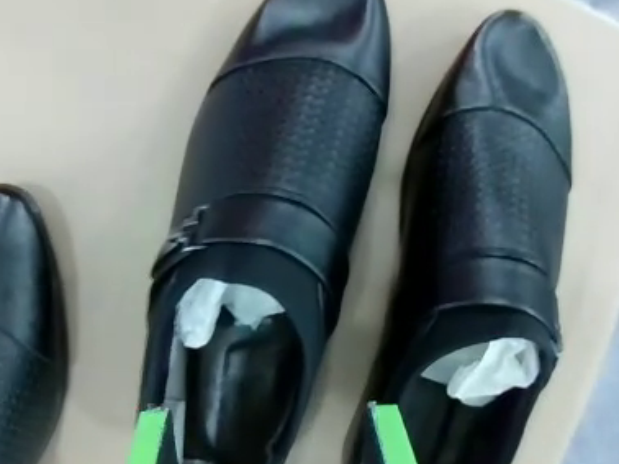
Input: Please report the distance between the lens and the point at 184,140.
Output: 30.3 centimeters
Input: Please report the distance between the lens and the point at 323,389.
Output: 31.1 centimeters
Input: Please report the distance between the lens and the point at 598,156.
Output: 31.6 centimeters
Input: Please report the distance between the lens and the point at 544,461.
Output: 32.0 centimeters
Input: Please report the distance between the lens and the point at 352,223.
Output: 25.2 centimeters
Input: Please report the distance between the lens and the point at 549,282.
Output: 24.0 centimeters
